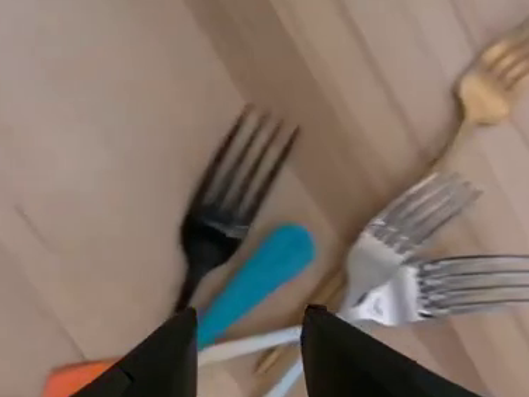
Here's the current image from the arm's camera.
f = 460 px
sideways move needed to align with the gold fork at 515,59?
(1) 111 mm to the left
(2) 111 mm to the right
2
Distance from the jaw tips to the gold fork at 515,59 along the approach axis?
(1) 178 mm
(2) 55 mm
(3) 31 mm
(4) 99 mm
4
Wrist camera view: which way, up or down, to aim the gripper at the gold fork at 515,59?
(1) up
(2) down
1
